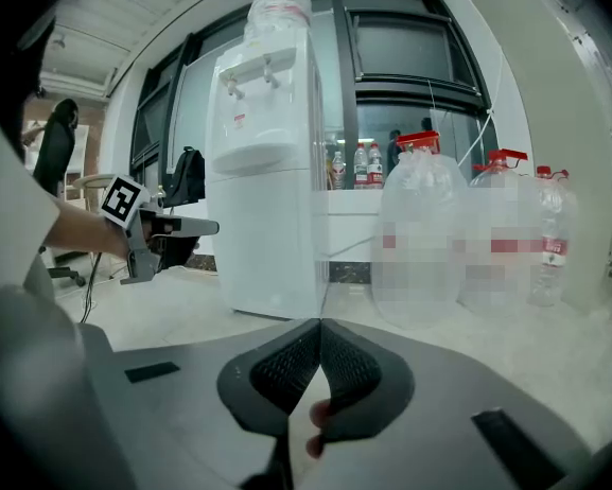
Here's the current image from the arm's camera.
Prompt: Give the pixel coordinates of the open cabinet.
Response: I can't find the open cabinet in this picture.

